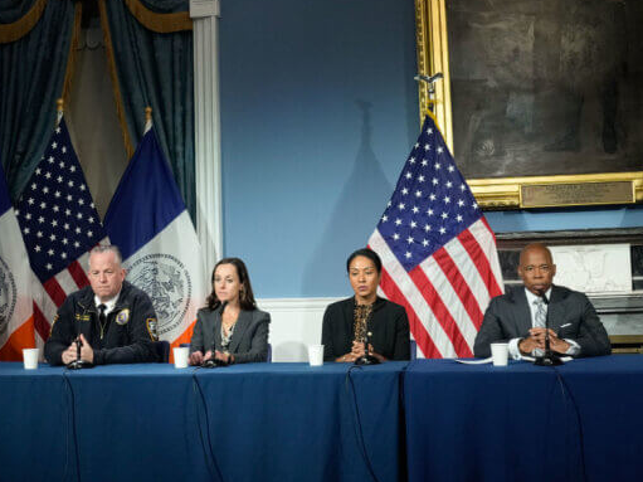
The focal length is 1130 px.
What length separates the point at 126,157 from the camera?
7271 millimetres

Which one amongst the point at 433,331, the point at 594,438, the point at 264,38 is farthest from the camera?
the point at 264,38

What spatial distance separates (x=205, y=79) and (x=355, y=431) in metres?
3.31

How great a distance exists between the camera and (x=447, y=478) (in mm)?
4320

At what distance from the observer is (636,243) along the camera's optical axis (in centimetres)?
669

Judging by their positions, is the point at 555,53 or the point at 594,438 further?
the point at 555,53

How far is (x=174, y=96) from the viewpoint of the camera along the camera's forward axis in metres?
7.09

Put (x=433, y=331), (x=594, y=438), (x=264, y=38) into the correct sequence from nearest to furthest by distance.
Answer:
(x=594, y=438), (x=433, y=331), (x=264, y=38)

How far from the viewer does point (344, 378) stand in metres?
4.42

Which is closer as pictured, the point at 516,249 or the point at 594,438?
the point at 594,438

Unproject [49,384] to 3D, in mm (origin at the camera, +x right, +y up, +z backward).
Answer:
(-1099, -580, -4550)

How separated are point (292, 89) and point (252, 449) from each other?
3.15 metres

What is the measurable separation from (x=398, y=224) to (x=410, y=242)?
12 cm

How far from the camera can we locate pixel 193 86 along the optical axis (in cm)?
711

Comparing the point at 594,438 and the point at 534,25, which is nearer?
the point at 594,438

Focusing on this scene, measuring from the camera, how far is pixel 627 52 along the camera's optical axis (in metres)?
6.77

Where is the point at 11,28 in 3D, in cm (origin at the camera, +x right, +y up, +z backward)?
(-204, 140, -723)

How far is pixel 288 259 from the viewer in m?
7.03

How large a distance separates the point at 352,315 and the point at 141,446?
4.51ft

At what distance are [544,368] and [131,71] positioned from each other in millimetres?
3781

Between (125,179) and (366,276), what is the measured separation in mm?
1970

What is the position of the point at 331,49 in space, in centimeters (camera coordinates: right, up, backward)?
(6, 120, -706)

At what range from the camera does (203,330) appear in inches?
209
